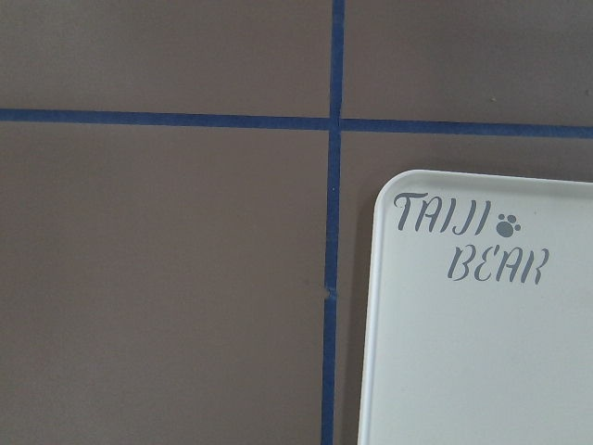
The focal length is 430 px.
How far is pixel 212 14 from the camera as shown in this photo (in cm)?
34.2

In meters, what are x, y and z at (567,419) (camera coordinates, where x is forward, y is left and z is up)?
(0.350, -0.221, -0.159)

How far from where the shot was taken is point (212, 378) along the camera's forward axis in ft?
1.137

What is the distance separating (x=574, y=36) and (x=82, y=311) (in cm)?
45.6

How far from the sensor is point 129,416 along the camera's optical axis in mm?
346

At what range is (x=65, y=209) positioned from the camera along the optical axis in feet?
1.125

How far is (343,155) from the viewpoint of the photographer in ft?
1.136

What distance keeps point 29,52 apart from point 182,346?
26.4 cm

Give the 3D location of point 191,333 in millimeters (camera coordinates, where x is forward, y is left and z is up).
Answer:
(346, 85, -87)

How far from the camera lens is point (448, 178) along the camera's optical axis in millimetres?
343

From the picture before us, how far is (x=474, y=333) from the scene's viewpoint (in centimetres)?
34.8

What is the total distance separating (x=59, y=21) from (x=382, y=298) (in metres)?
0.339

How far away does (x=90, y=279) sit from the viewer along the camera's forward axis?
34.4 centimetres

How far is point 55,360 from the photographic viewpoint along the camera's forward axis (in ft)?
1.130

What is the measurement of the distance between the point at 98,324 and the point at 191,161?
149mm

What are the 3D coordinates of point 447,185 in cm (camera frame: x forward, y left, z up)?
(34.5, -12.0, 3.1)

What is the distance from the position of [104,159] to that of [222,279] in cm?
13.4

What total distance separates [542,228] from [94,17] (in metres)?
0.397
